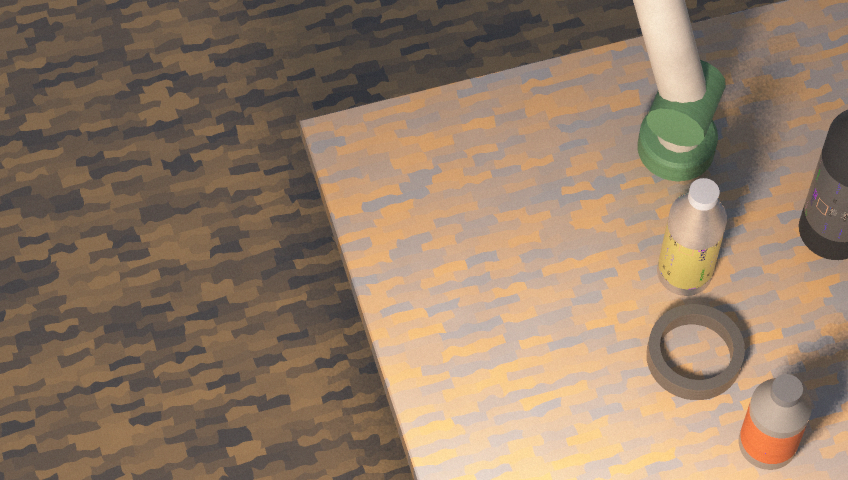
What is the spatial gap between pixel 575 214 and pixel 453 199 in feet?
0.434

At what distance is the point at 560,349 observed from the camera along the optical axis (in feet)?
8.104

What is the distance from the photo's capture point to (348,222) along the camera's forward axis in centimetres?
253.8

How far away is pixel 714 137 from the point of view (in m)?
2.558

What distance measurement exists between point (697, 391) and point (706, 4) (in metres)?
1.149

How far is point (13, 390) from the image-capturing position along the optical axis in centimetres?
313.3

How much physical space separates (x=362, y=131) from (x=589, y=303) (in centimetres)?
32.0

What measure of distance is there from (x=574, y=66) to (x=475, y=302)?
318mm

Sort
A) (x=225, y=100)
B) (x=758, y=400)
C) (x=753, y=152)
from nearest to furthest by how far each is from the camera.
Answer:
(x=758, y=400), (x=753, y=152), (x=225, y=100)

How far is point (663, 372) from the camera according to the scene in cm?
243.3

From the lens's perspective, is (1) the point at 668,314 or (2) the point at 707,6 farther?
(2) the point at 707,6

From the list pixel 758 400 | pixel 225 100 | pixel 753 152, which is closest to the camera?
pixel 758 400

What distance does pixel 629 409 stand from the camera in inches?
96.00

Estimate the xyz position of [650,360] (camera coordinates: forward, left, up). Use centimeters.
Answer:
(244.6, -23.4, -12.4)

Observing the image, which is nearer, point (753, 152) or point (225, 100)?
point (753, 152)

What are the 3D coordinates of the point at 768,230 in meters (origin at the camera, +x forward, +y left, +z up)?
(2.544, -0.370, 0.010)

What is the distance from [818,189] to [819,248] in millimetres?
96

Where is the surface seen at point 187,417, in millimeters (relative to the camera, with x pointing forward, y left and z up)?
(3119, 311, -234)

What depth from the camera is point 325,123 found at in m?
2.598

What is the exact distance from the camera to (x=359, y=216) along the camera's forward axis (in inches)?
100.09

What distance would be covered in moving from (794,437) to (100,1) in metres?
1.475

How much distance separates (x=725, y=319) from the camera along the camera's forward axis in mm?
2464
